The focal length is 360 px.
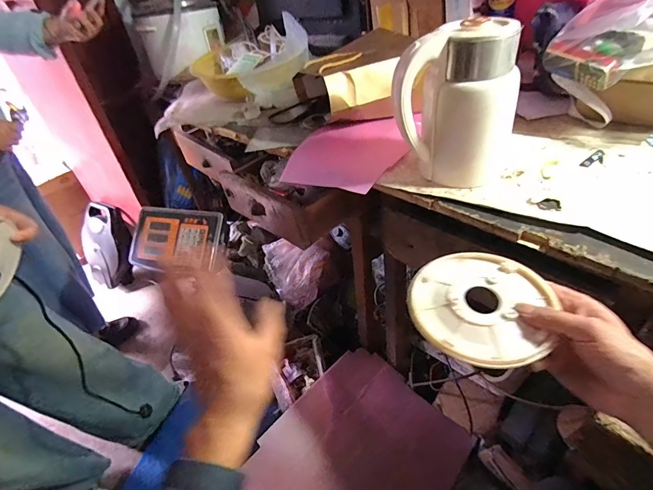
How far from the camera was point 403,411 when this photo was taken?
100.6 cm

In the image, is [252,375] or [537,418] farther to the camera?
[537,418]

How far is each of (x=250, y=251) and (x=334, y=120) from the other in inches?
28.62

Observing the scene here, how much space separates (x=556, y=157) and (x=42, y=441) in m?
1.302

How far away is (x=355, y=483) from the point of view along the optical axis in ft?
2.991

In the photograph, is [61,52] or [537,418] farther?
[61,52]

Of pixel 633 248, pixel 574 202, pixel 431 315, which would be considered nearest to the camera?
pixel 431 315

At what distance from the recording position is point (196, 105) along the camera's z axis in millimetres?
1056

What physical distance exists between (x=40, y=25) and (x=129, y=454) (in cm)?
126.2

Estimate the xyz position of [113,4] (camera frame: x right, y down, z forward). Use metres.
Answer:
(-0.873, -0.985, 1.475)

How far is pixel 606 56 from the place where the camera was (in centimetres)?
60.9

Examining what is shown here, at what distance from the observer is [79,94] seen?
46.17 inches

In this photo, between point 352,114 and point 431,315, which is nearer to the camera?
point 431,315

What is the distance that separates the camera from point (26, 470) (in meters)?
0.821

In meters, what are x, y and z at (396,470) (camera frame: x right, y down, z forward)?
(0.183, 0.586, 0.935)

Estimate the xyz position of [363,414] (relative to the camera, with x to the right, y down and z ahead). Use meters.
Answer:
(0.102, 0.470, 0.997)

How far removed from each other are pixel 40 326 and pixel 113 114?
124.7cm

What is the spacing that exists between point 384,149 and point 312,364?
708 mm

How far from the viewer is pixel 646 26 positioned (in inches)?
22.26

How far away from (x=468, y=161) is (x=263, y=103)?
26.72 inches

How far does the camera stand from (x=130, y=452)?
1.176 metres

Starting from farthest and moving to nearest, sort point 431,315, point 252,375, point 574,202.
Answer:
point 574,202 > point 431,315 > point 252,375

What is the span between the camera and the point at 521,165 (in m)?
0.647
